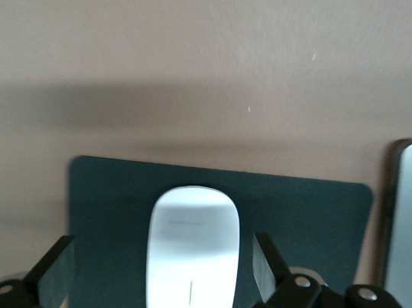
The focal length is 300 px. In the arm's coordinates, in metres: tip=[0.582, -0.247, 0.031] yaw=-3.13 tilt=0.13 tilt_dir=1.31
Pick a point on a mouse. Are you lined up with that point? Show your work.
Mouse: pixel (192, 251)
Where the gripper would land: (170, 216)
Gap right in the image ≈ 0.013 m
Gap up in the image ≈ -0.023 m
Image right, in the arm's axes = (cos(yaw), sin(yaw)) = (cos(-3.13), sin(-3.13)) = (-1.000, -0.012)
Image up, in the arm's axes = (-sin(yaw), cos(yaw)) = (0.012, -1.000)
Move = gap right × image right + gap up × image up = 0.013 × (-1.000, -0.012) + (-0.023) × (0.012, -1.000) = (-0.013, 0.023) m
New position = tip + move = (0.582, -0.247) + (-0.013, 0.023) = (0.569, -0.224) m
Length of the move = √((-0.013)² + 0.023²) = 0.026 m
Lined up (within 0.02 m)? 0.026 ≥ 0.02, so no
